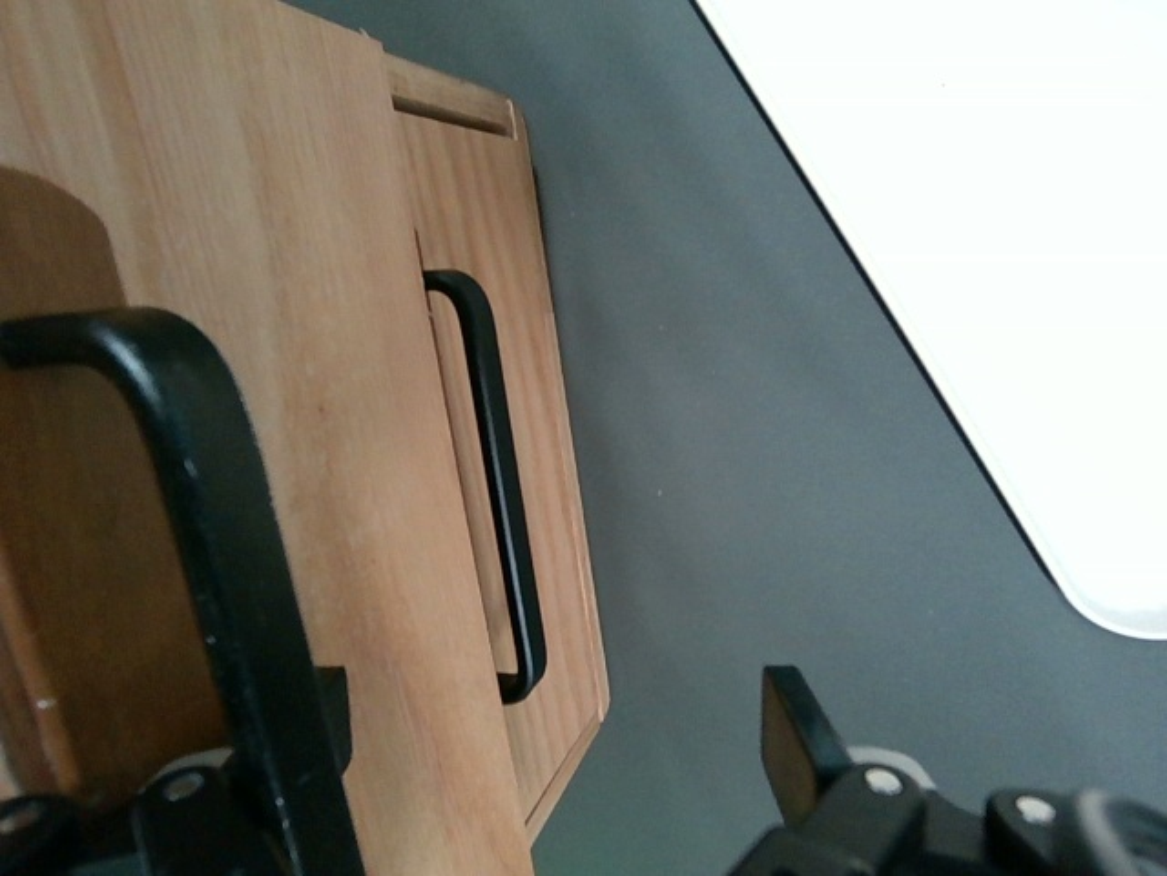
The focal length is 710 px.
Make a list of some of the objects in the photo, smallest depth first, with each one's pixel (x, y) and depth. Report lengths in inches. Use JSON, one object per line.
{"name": "wooden cabinet", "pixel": [261, 174], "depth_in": 6.1}
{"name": "white board", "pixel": [996, 170], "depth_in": 11.1}

